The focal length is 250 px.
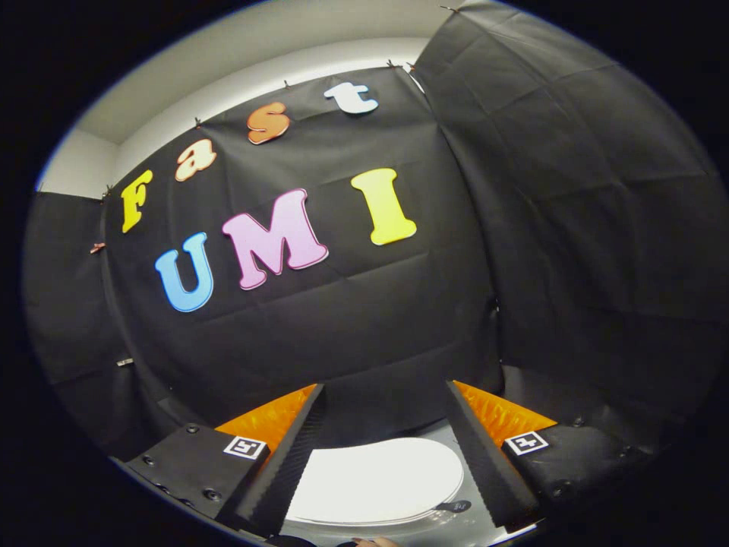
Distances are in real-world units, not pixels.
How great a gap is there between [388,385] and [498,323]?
57.4cm

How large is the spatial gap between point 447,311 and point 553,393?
676 millimetres

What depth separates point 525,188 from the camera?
1.993 ft

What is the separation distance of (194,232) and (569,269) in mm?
1372

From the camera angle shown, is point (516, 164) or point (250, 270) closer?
point (516, 164)

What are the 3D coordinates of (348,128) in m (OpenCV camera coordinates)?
(-0.082, -0.676, 0.822)

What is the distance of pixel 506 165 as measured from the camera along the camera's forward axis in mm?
635

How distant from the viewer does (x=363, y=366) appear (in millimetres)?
910

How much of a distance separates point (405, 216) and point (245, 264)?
24.63 inches

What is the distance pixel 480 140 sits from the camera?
0.679 metres

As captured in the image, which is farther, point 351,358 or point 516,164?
point 351,358

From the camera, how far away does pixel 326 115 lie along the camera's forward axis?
31.93 inches

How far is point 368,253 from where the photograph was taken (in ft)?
2.848

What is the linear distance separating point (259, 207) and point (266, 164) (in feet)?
0.670

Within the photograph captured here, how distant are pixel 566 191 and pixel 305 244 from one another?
87.5 cm

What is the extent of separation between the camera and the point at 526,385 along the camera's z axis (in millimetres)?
838

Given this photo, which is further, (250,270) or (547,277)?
(250,270)

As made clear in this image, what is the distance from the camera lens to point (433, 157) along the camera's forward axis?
0.853m

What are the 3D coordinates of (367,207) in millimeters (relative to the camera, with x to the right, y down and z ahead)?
(6, -272, 855)

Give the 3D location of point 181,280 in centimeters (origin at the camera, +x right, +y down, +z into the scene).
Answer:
(-78.9, 2.8, 82.1)

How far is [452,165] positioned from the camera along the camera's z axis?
33.90 inches
